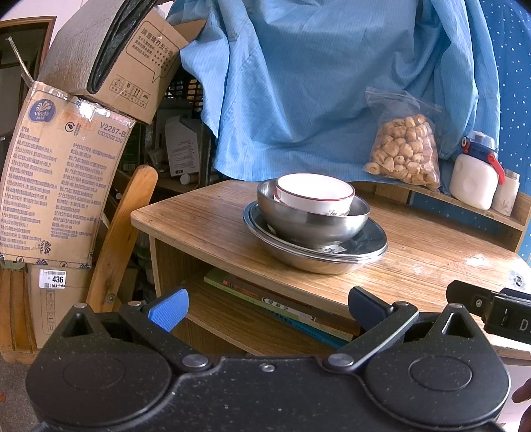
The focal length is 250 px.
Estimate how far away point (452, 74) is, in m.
0.339
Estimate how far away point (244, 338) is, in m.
0.311
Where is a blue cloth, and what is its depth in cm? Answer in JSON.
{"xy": [284, 72], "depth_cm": 47.2}
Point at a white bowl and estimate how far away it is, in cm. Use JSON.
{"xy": [318, 194], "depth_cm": 25.6}
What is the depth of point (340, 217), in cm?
22.6
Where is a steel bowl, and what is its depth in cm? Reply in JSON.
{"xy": [299, 227], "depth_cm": 23.2}
